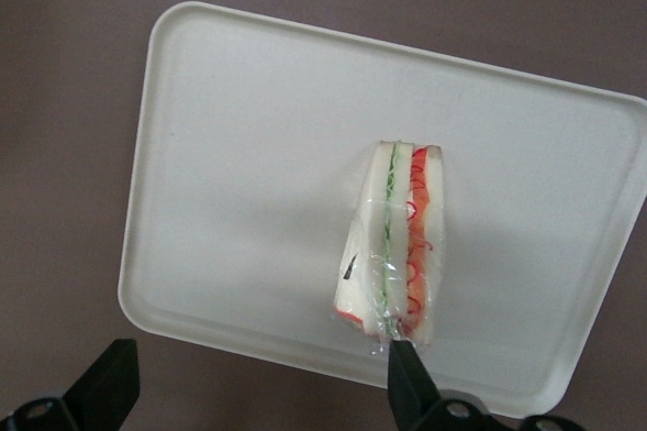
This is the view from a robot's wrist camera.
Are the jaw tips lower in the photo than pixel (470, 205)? Yes.
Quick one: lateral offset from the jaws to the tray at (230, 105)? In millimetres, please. 39 millimeters left.
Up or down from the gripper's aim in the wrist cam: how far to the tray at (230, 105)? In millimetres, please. 103 millimeters up.
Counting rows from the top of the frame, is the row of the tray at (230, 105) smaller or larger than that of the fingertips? Smaller.
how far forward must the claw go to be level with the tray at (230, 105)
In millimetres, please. Roughly 181 millimeters.
